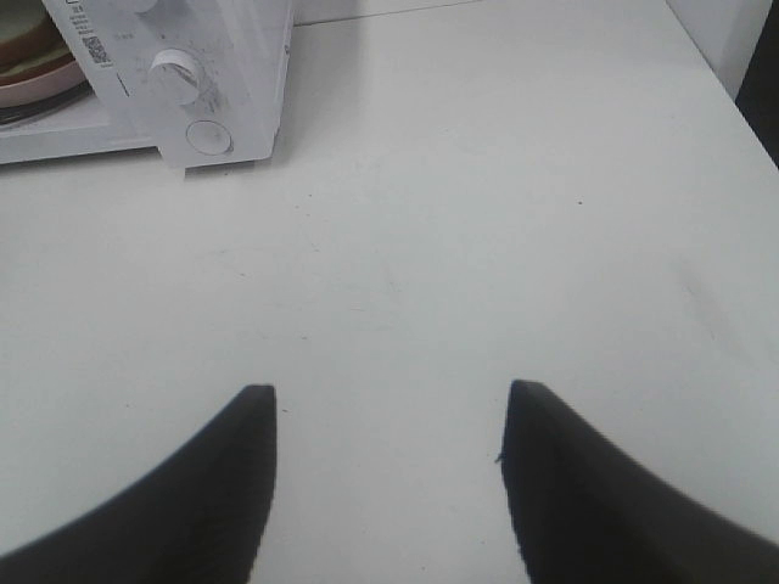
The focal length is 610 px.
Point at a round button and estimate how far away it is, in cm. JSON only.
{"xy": [209, 139], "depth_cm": 50.9}
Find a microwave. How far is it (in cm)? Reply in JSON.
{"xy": [179, 78], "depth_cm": 44.6}
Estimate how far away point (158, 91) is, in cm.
45.3
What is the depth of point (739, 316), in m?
0.40
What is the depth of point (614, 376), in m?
0.38
